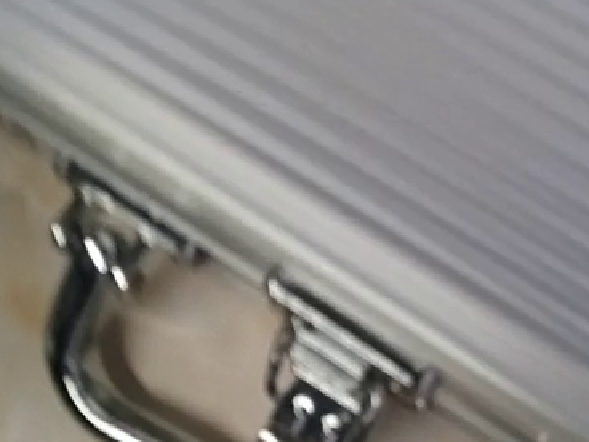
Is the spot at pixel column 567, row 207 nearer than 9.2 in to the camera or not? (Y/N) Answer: Y
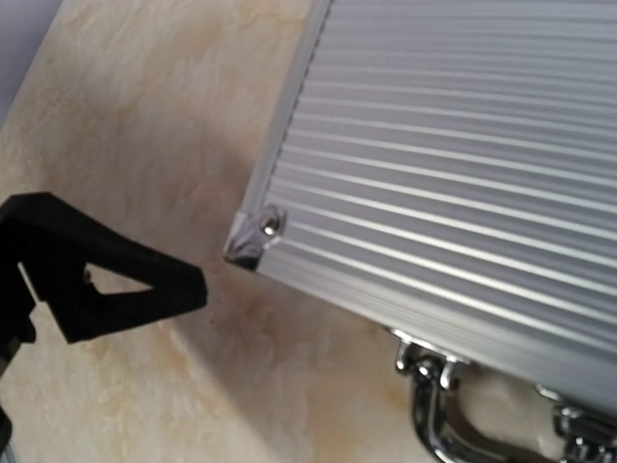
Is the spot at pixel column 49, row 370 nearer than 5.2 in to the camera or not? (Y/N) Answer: N
